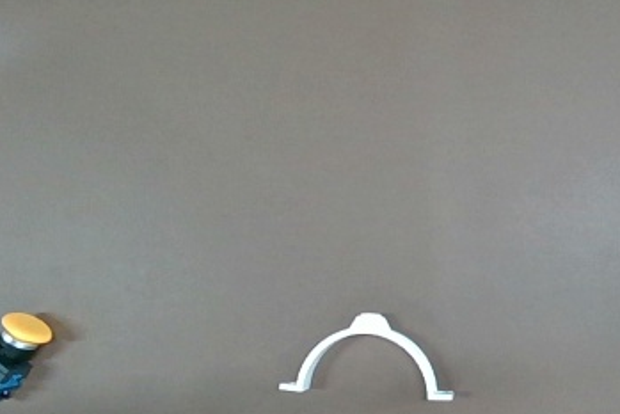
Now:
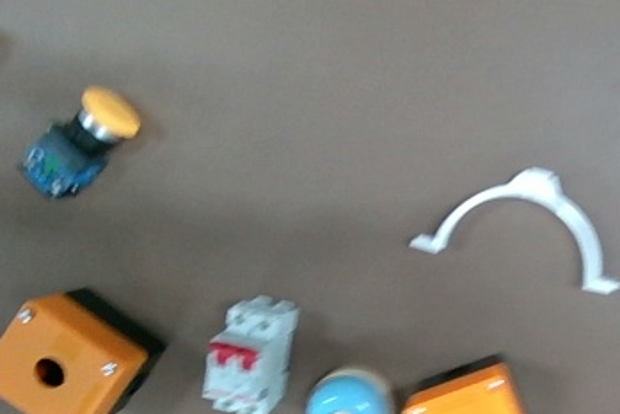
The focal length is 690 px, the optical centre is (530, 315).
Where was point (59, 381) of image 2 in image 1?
out of view
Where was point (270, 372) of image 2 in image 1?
out of view
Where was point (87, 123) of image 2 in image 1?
[9, 339]
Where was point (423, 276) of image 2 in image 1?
out of view
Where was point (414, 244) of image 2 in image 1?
[282, 389]
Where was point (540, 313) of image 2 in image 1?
out of view
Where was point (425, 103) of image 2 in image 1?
[274, 275]
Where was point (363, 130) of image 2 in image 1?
[229, 305]
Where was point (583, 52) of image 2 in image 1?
[391, 212]
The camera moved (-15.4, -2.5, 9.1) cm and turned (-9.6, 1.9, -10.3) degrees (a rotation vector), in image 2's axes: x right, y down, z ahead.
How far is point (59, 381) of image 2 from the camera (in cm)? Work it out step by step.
Same point in image 1: out of view, so can't triangulate
Depth ≈ 49.0 cm
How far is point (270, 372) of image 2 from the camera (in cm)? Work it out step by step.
Same point in image 1: out of view, so can't triangulate
Depth ≈ 49.9 cm
